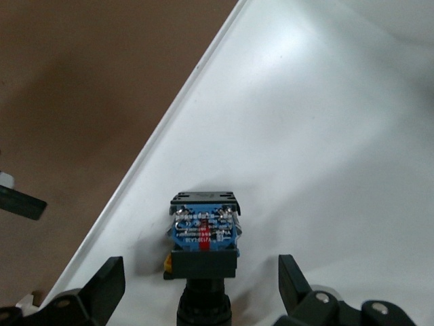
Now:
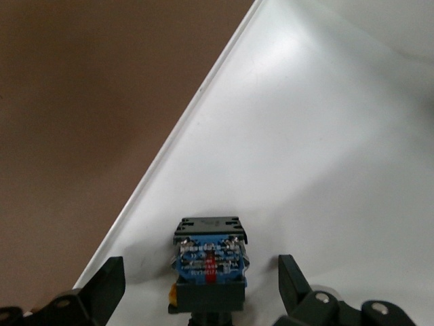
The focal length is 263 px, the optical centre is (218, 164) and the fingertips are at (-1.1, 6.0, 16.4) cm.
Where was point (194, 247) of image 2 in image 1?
[189, 215]
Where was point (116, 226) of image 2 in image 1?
[115, 198]
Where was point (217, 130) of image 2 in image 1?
[213, 108]
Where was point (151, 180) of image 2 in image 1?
[149, 156]
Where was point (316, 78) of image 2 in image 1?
[314, 62]
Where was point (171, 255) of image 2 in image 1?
[167, 225]
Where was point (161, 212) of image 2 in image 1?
[158, 187]
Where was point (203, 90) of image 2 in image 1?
[201, 68]
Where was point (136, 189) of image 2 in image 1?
[134, 164]
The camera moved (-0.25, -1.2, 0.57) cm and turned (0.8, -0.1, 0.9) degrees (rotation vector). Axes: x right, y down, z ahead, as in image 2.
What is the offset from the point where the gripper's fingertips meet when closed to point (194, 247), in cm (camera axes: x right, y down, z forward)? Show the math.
Match in image 1: (189, 215)
Lens distortion: small
Without the rotation = (189, 215) rotated by (-0.8, 0.1, -0.9) degrees = (190, 219)
Parallax in y = 219 − 247 = -28 px
Pixels from centre = 219 − 164 = 55 px
Depth = (focal length × move down − pixels from centre × move ahead) ÷ parallax = (263 × (-1.2) − 55 × 0.57) ÷ (-28) = (-315.6 − 31.35) ÷ (-28) = -346.95 ÷ (-28) = 12.4 cm
Right of the camera = (x − centre x) × depth ÷ focal length = (194 − 218) × 12.4 ÷ 263 = -1.1 cm
Down from the camera = (y − centre y) × depth ÷ focal length = (247 − 164) × 12.4 ÷ 263 = 3.9 cm
Offset = (right, down, depth) − fingertips = (-1.1, 3.9, 12.4) − (-1.1, 6.0, 16.4) = (0.0, -2.1, -4.0) cm
Between the fingers? no
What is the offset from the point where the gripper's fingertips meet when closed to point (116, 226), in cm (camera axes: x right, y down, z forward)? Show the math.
Match in image 1: (115, 198)
Lens distortion: small
Without the rotation = (115, 198) rotated by (-0.8, 0.1, -0.9) degrees = (116, 203)
Parallax in y = 203 − 226 = -23 px
Pixels from centre = 203 − 164 = 39 px
Depth = (focal length × move down − pixels from centre × move ahead) ÷ parallax = (263 × (-1.2) − 39 × 0.57) ÷ (-23) = (-315.6 − 22.23) ÷ (-23) = -337.83 ÷ (-23) = 14.7 cm
Right of the camera = (x − centre x) × depth ÷ focal length = (116 − 218) × 14.7 ÷ 263 = -5.7 cm
Down from the camera = (y − centre y) × depth ÷ focal length = (226 − 164) × 14.7 ÷ 263 = 3.5 cm
Offset = (right, down, depth) − fingertips = (-5.7, 3.5, 14.7) − (-1.1, 6.0, 16.4) = (-4.6, -2.5, -1.7) cm
Between the fingers? no
